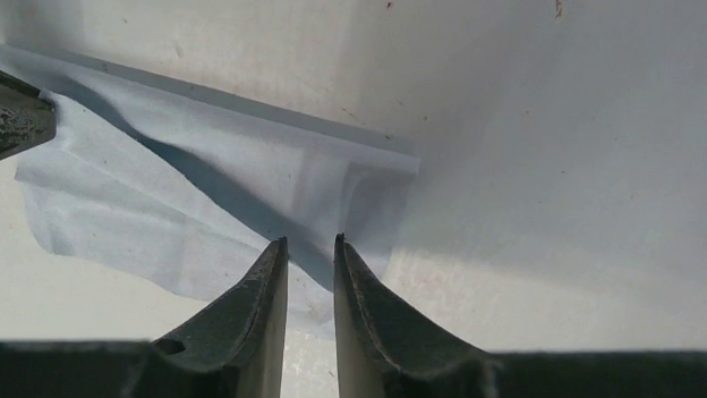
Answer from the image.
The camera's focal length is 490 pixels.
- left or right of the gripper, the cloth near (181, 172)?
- left
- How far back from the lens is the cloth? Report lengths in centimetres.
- 15.9 cm
